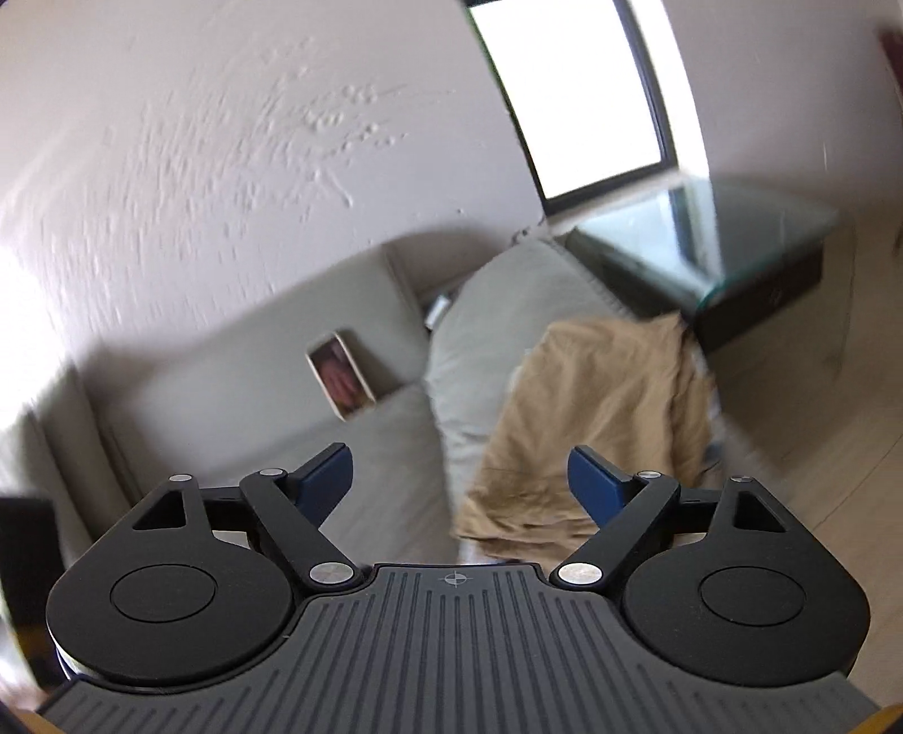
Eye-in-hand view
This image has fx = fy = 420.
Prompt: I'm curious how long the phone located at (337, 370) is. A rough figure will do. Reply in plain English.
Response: Tip to tip, the phone located at (337, 370) measures about 16 cm.

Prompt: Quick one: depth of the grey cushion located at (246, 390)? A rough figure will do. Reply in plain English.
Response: From the viewpoint of this photo, the grey cushion located at (246, 390) is 83 cm away.

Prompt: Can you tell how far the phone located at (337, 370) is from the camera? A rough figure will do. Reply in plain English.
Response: The depth of the phone located at (337, 370) is 82 cm.

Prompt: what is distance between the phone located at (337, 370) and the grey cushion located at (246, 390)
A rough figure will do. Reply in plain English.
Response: Straight-line distance, the phone located at (337, 370) to the grey cushion located at (246, 390): 22 cm.

